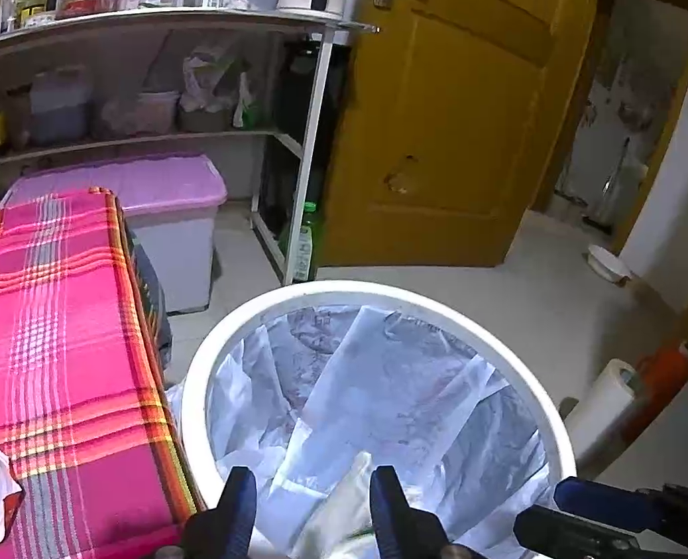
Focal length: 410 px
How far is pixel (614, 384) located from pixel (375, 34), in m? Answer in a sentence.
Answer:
They're about 0.994 meters apart.
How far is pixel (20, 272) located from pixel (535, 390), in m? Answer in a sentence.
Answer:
They're about 0.369 meters apart.
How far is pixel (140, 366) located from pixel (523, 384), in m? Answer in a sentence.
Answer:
They're about 0.252 meters apart.
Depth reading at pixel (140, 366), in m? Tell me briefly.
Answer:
Somewhere near 0.172 meters.
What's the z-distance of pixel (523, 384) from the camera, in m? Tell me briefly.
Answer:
0.272 meters, roughly.
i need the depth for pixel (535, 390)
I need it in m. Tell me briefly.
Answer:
Roughly 0.264 meters.
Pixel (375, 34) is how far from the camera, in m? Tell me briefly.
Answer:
Depth: 0.912 meters.
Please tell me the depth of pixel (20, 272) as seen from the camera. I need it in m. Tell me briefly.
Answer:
Somewhere near 0.212 meters.
